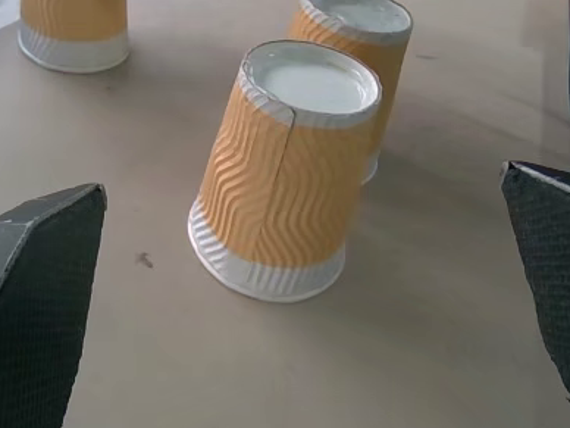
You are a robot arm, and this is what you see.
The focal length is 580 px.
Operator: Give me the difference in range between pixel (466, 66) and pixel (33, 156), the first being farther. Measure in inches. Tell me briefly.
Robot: The difference in camera distance, pixel (466, 66) minus pixel (33, 156), is 6.4 inches.
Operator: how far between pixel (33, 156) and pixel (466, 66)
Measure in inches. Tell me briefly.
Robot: The direct distance between pixel (33, 156) and pixel (466, 66) works out to 12.2 inches.
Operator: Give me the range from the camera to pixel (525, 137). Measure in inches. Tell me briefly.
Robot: From the lens, pixel (525, 137) is about 14.4 inches away.
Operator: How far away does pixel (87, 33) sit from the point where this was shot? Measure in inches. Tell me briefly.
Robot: Along the camera's viewing axis, pixel (87, 33) is 12.2 inches out.
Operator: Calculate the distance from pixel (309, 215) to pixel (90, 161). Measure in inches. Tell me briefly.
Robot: The segment joining pixel (309, 215) and pixel (90, 161) has a length of 4.6 inches.
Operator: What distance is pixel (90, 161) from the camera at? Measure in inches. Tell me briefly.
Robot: Seen from the camera, pixel (90, 161) lies at a depth of 10.6 inches.
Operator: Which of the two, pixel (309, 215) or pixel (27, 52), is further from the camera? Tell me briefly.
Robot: Looking at pixel (309, 215) and pixel (27, 52), the one further back is pixel (27, 52).
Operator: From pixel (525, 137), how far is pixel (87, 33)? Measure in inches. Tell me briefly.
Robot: Pixel (525, 137) and pixel (87, 33) are 10.6 inches apart.
